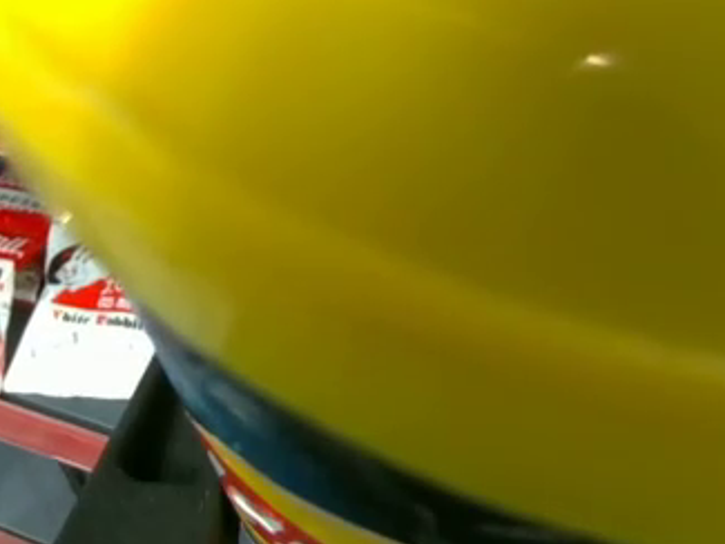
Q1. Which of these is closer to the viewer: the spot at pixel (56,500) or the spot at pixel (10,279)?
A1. the spot at pixel (10,279)

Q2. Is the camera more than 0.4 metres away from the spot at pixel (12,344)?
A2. yes

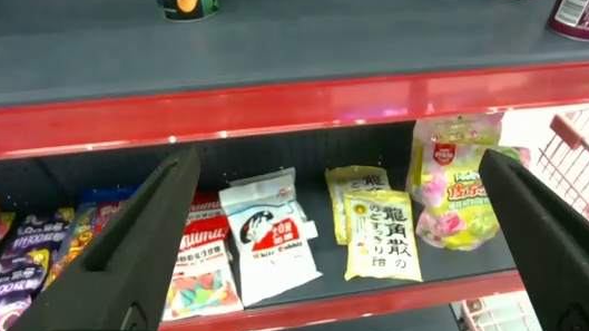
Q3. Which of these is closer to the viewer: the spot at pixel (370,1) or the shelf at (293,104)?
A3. the shelf at (293,104)

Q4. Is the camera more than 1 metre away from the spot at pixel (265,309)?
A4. no

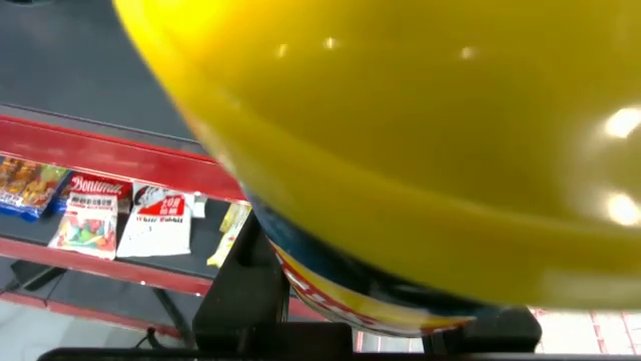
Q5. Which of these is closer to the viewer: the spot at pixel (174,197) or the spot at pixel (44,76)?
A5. the spot at pixel (44,76)

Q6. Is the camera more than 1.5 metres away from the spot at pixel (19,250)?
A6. no

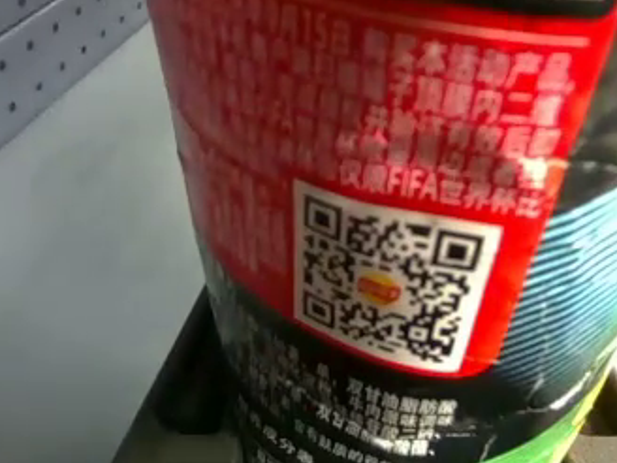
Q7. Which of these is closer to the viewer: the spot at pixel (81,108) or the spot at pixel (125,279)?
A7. the spot at pixel (125,279)

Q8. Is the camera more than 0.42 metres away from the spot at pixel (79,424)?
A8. no

